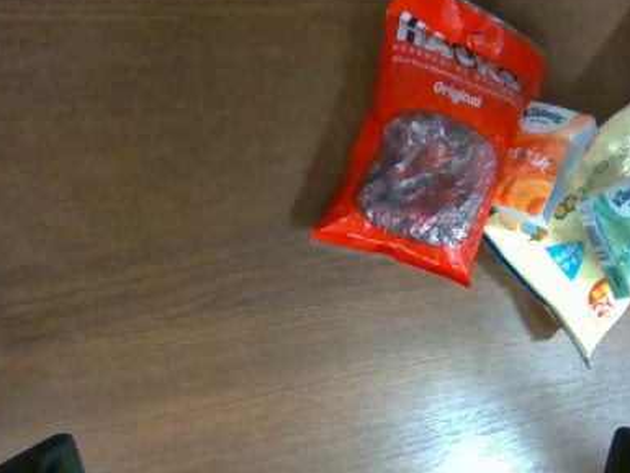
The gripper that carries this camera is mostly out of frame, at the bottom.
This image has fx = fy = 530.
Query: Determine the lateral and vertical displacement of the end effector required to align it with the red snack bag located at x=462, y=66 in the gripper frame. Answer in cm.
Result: right by 6.8 and up by 4.4
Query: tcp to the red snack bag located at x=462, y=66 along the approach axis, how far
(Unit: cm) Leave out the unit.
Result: 26.5
